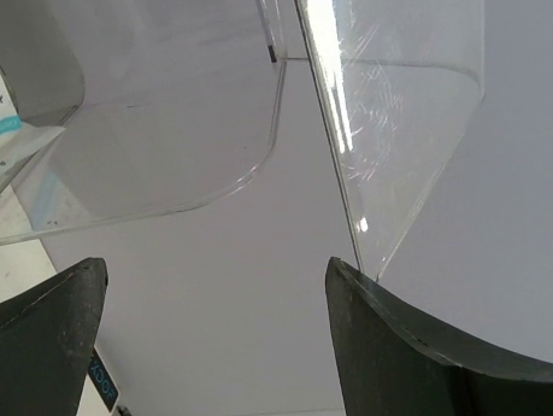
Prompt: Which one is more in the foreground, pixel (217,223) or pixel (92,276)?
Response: Depth-wise, of pixel (217,223) and pixel (92,276), the nearer is pixel (92,276).

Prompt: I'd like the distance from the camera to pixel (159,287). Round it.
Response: From the viewpoint of this photo, pixel (159,287) is 55cm away.

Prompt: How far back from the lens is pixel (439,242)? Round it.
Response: The camera's distance to pixel (439,242) comes out to 49cm.

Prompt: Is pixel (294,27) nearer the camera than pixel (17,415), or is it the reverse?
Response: Depth-wise, of pixel (294,27) and pixel (17,415), the nearer is pixel (17,415).

